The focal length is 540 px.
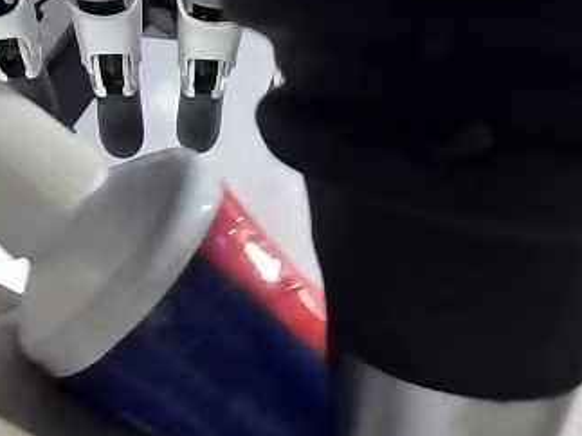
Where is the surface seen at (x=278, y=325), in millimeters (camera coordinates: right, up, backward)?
(-2, -18, -89)

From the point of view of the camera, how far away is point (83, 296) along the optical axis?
85 millimetres

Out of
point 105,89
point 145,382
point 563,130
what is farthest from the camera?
point 105,89

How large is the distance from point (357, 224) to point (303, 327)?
3.2cm

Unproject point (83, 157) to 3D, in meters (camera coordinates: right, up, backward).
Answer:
(-0.040, 0.011, -0.100)

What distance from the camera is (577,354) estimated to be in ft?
0.224

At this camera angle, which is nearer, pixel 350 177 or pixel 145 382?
pixel 350 177

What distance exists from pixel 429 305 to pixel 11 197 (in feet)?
0.244

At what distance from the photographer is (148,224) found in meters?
0.085

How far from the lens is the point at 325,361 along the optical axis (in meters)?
0.087

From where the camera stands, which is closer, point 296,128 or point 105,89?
point 296,128

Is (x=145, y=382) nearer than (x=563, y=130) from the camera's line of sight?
No

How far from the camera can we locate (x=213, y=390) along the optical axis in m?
0.087

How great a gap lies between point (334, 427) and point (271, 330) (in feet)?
0.065

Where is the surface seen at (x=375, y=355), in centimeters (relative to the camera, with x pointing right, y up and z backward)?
(1.1, -1.8, -7.3)

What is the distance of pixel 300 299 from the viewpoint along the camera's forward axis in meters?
0.092

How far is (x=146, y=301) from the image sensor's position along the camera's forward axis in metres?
0.083

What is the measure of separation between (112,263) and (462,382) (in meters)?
0.054

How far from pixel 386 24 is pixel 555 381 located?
0.157 ft

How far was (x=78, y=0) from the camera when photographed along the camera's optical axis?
0.425ft

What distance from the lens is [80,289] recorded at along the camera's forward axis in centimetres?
8.6

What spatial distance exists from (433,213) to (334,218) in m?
0.012

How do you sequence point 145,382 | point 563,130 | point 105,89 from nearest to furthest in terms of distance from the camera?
point 563,130
point 145,382
point 105,89
